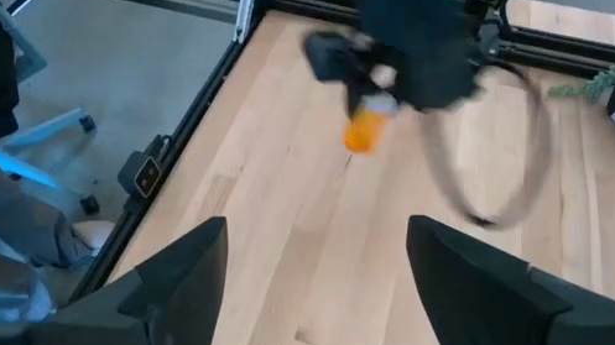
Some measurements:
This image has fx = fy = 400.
please estimate depth for the spot at pixel column 331, row 109
Report lengths in centimetres. Format: JSON Answer: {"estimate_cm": 63}
The spot at pixel column 118, row 24 from the spot at pixel column 288, row 135, distance in centimetres? Format: JSON Answer: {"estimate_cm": 183}
Is the separation between the spot at pixel column 532, row 184 and the camera under 30cm? Format: JSON Answer: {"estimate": false}
Give me the depth of the spot at pixel column 331, row 334. Report lengths in centimetres. Format: JSON Answer: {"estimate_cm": 46}
is the camera less than 180cm away from the spot at pixel column 100, row 225
Format: JSON Answer: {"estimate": true}
Figure out whether the spot at pixel column 483, row 302 or the spot at pixel column 288, row 135 is nearer the camera. Format: JSON Answer: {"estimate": "spot at pixel column 483, row 302"}
Need depth of the spot at pixel column 118, row 24 from the camera. Report lengths in centimetres. Format: JSON Answer: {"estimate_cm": 200}
